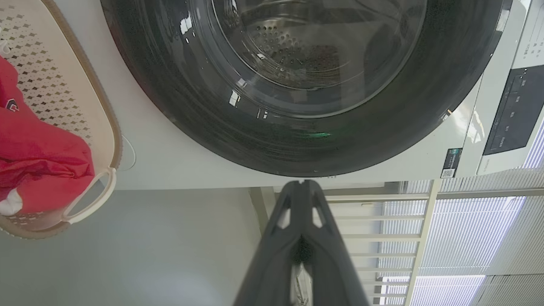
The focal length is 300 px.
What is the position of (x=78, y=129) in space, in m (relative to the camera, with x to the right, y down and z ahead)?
(-0.318, -0.038, 0.515)

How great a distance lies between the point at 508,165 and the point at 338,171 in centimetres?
31.8

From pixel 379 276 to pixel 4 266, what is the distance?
2356mm

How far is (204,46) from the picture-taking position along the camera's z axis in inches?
17.46

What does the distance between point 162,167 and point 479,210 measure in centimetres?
196.2

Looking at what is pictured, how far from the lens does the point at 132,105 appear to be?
0.503 metres

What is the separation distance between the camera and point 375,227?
6.490 ft

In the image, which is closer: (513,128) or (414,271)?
(513,128)

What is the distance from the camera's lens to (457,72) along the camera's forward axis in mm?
362

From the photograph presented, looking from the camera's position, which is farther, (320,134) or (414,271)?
(414,271)

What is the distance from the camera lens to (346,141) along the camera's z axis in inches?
17.85

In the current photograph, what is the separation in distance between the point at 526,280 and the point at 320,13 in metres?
2.882

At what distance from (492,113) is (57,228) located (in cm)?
63.9

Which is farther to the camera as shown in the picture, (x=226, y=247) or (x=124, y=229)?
(x=226, y=247)

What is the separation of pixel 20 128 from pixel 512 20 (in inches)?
24.97

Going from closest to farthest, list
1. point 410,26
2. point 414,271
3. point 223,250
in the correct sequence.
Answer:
point 410,26, point 223,250, point 414,271

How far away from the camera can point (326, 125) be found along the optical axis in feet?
1.487

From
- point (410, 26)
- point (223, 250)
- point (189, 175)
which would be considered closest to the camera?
point (410, 26)

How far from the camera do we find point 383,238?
6.446ft

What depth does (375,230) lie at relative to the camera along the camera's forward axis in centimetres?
199.8

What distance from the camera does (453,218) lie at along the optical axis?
1.819m

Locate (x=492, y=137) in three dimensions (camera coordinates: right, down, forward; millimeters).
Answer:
(372, -26, 458)

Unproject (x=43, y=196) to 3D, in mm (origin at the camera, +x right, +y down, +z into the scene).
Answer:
(-273, 53, 372)
